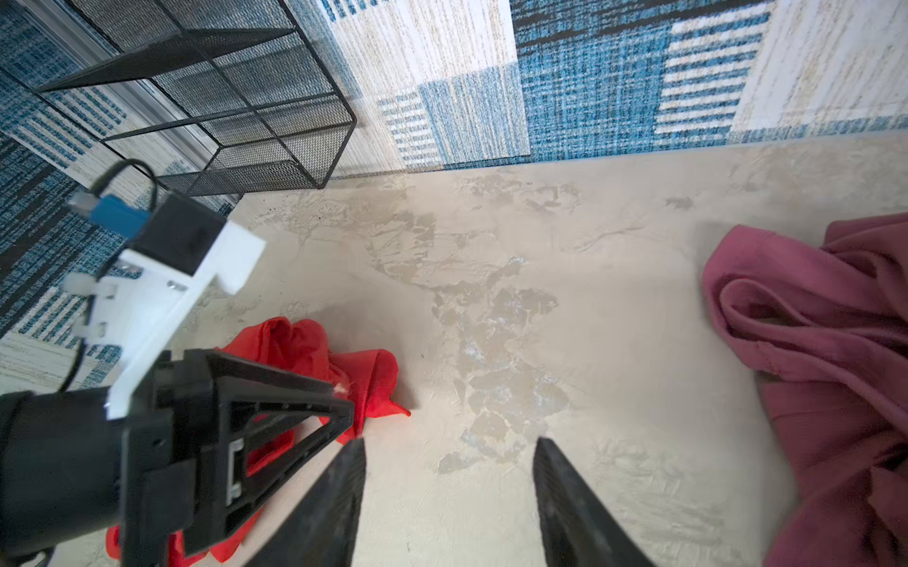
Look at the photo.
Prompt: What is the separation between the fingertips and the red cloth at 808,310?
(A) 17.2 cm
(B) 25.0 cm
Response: B

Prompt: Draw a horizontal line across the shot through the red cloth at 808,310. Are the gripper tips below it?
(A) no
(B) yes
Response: B

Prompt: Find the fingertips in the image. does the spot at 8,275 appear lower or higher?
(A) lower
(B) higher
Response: B

